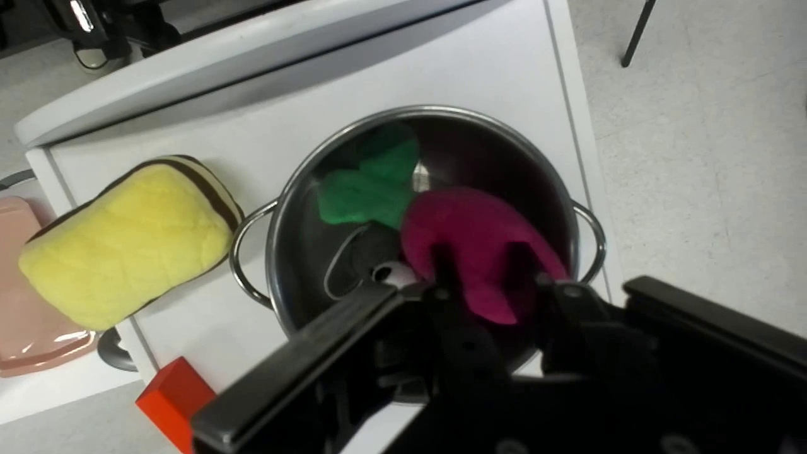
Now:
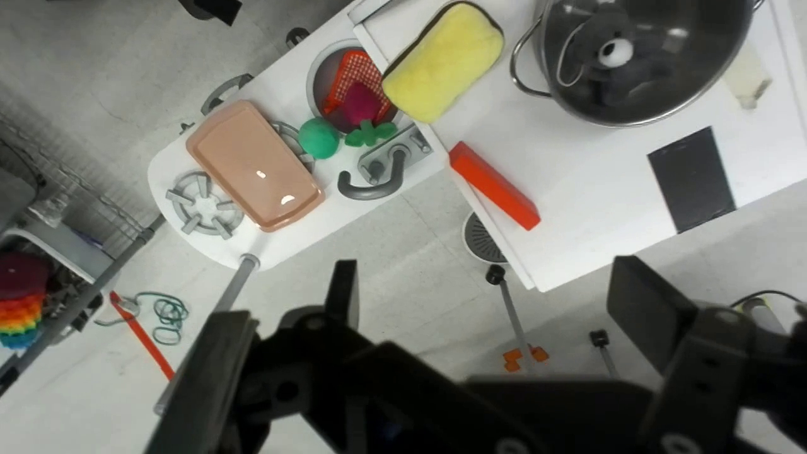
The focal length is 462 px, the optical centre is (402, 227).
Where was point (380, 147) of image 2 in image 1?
hidden
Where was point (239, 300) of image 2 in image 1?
out of view
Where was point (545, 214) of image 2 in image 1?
out of view
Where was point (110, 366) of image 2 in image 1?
out of view
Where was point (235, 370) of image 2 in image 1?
on the gripper
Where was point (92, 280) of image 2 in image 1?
out of view
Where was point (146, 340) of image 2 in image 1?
out of view
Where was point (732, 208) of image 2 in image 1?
out of view
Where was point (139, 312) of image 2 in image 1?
out of view
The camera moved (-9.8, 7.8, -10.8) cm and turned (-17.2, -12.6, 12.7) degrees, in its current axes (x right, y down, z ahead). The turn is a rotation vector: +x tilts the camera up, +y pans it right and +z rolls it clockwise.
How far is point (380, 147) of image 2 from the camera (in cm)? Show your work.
In image 1: hidden, so can't triangulate
Depth ≈ 76.7 cm
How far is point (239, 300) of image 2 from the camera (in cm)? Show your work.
In image 1: out of view, so can't triangulate
Depth ≈ 158.5 cm
